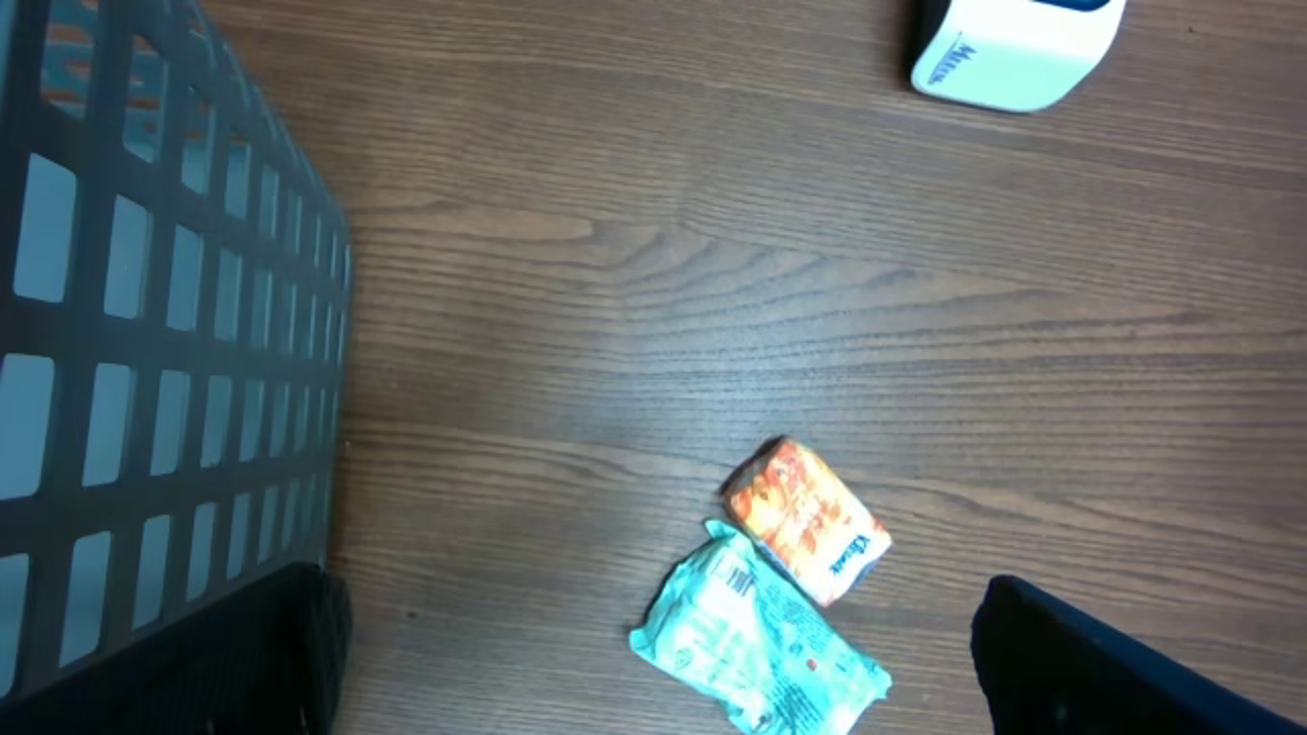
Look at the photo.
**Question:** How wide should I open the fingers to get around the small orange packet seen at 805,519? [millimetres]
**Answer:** 51 millimetres.

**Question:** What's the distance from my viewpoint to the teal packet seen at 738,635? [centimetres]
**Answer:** 33.6 centimetres.

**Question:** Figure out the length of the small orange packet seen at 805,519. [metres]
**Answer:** 0.081 metres.

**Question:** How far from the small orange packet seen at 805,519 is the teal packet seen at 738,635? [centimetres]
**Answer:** 6.8 centimetres.

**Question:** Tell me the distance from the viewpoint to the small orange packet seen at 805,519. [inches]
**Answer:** 13.3 inches.

